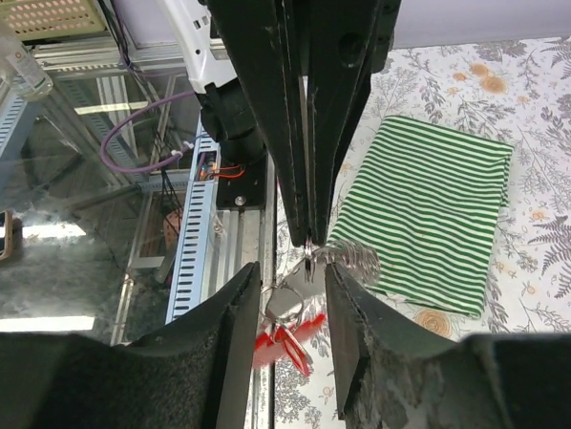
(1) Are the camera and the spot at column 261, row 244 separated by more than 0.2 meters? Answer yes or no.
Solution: yes
